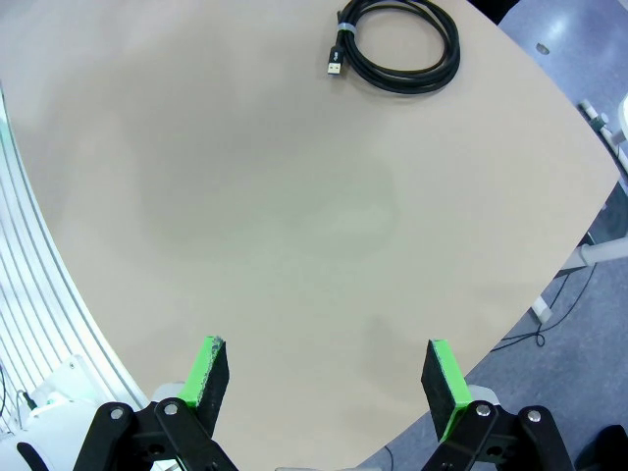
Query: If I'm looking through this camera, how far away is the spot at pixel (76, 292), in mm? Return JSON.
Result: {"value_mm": 458}
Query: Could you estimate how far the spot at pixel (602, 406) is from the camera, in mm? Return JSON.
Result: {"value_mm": 1127}
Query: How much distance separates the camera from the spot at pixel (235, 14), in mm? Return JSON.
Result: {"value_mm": 364}
